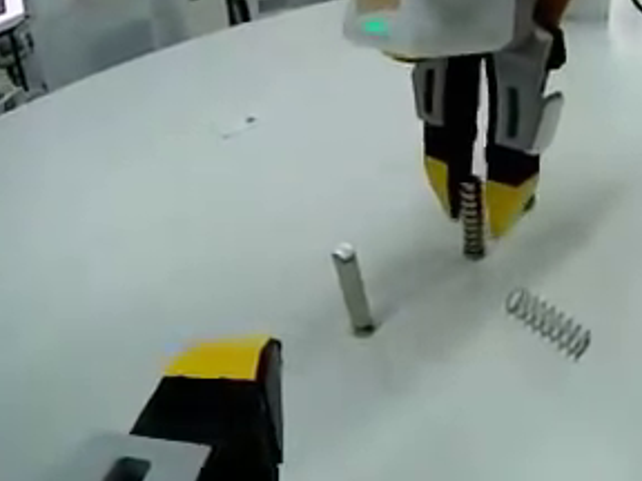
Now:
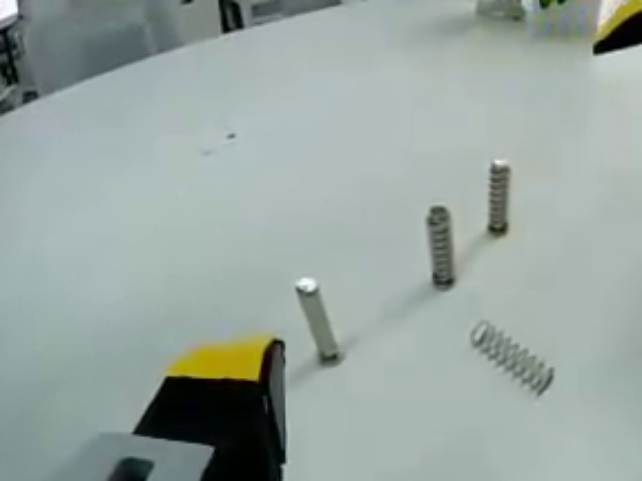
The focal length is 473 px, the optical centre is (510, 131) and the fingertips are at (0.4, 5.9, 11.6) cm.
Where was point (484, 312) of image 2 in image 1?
[519, 280]
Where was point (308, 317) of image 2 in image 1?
[343, 286]
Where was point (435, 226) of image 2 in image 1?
[466, 198]
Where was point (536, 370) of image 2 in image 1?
[573, 334]
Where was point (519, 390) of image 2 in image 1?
[556, 354]
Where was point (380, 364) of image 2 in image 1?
[414, 333]
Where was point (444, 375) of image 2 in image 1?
[479, 342]
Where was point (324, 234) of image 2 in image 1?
[345, 216]
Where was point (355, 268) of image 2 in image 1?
[384, 241]
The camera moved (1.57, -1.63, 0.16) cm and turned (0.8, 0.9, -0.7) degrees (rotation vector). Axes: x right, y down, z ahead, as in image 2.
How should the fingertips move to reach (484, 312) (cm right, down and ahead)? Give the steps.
Match in image 1: (519, 280)
Lens distortion: small
With the camera's turn undone = (519, 280) rotated by (-0.8, -0.9, 0.7) degrees = (510, 287)
Parallax in x = 510 − 484 = 26 px
Pixels from centre = 510 − 510 = 0 px
Depth = (focal length × move right − pixels from centre × move ahead) / parallax = (473 × 1.57 − 0 × 0.16) / 26 = (742.61 − 0) / 26 = 742.61 / 26 = 28.6 cm
Right of the camera ≈ -1.6 cm
Down from the camera ≈ 11.5 cm
Offset = (right, down, depth) − fingertips = (-1.6, 11.5, 28.6) − (0.4, 5.9, 11.6) = (-2.0, 5.6, 17.0) cm
Is that point where the fingertips would close? no
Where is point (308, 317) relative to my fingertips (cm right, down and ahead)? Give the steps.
Match in image 1: (343, 286)
Lens distortion: too large to triangulate
Estimated depth ≈ 21.4 cm
Right of the camera ≈ -10.4 cm
Down from the camera ≈ 9.5 cm
Offset = (right, down, depth) − fingertips = (-10.4, 9.5, 21.4) − (0.4, 5.9, 11.6) = (-10.8, 3.6, 9.8) cm
Is that point where the fingertips would close? no
